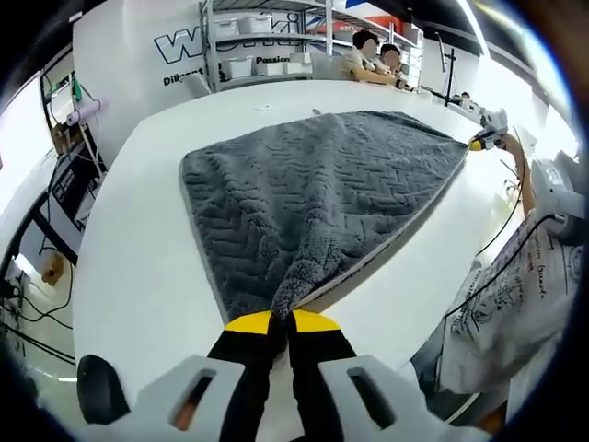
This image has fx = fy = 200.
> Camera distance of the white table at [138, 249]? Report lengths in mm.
The white table at [138, 249] is at a depth of 175 mm.
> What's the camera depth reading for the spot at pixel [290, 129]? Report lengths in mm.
Looking through the camera, the spot at pixel [290, 129] is about 341 mm away.
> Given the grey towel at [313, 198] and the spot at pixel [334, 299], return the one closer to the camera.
Between the grey towel at [313, 198] and the spot at pixel [334, 299], the one that comes first in depth is the spot at pixel [334, 299].
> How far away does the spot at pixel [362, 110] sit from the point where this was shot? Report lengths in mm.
The estimated depth of the spot at pixel [362, 110] from the camera is 454 mm.
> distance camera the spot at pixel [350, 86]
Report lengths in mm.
In camera coordinates, the spot at pixel [350, 86] has a depth of 912 mm.
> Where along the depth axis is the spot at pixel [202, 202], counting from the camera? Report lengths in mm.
The spot at pixel [202, 202] sits 212 mm from the camera.
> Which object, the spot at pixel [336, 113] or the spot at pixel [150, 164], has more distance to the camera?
For the spot at pixel [336, 113] versus the spot at pixel [150, 164], the deeper object is the spot at pixel [336, 113].
